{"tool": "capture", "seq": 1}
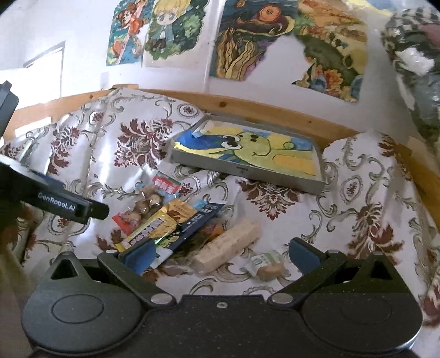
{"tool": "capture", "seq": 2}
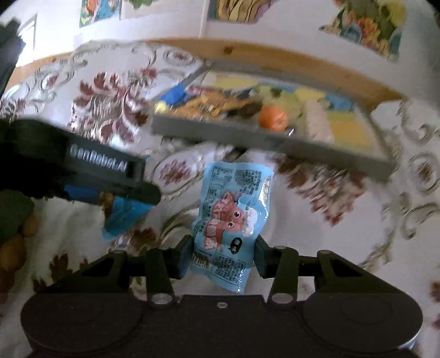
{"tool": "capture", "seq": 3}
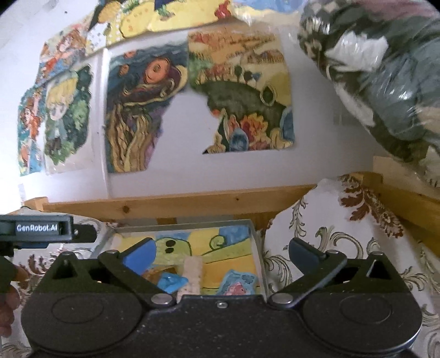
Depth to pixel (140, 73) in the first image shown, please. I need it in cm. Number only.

72.3

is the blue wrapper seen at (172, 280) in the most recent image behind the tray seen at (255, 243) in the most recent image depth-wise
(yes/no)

No

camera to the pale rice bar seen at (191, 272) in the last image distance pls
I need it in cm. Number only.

32.6

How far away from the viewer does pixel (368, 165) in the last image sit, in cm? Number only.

49.3

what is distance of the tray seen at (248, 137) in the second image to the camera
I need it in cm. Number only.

24.9

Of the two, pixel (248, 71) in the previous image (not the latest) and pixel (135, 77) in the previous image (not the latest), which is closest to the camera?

pixel (135, 77) in the previous image (not the latest)

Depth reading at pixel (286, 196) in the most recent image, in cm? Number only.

45.8

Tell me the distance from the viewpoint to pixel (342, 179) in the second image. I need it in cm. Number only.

22.4

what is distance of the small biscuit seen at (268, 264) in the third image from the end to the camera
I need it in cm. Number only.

27.8

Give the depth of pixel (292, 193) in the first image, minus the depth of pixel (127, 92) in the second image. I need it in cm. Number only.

12.5

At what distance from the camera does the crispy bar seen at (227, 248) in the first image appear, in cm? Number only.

30.6

